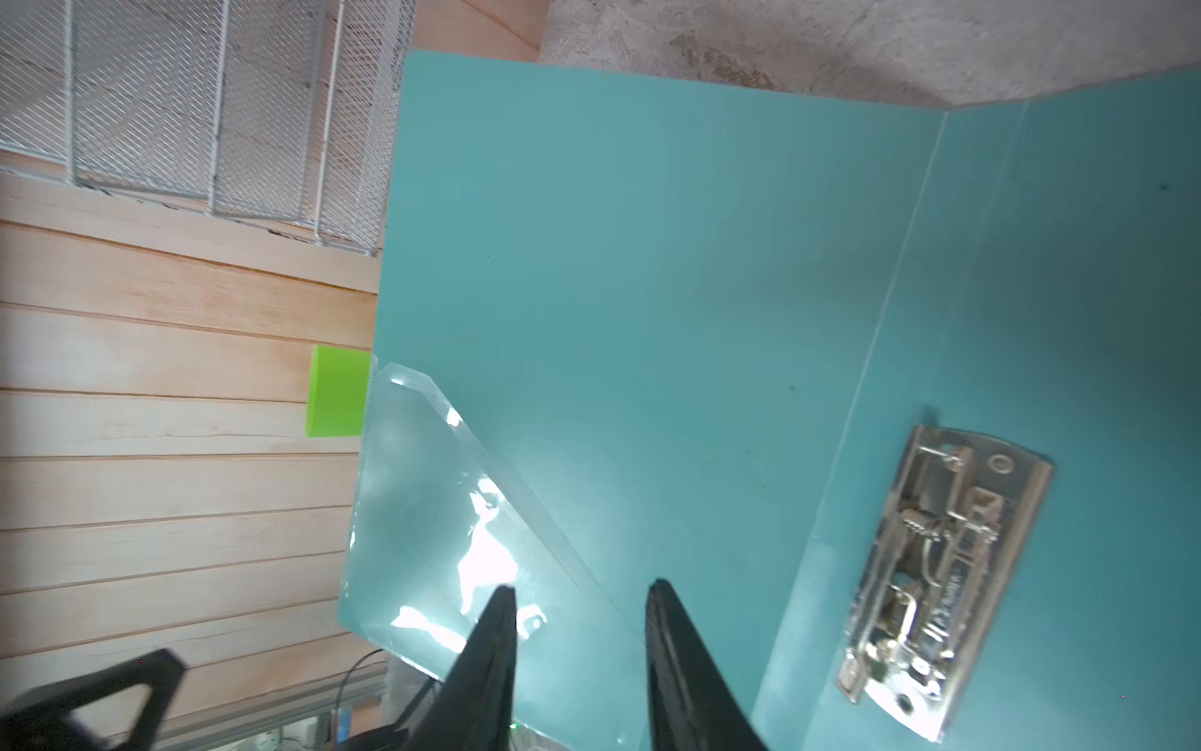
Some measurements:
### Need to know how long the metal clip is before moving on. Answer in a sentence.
At its longest, the metal clip measures roughly 3.9 in.

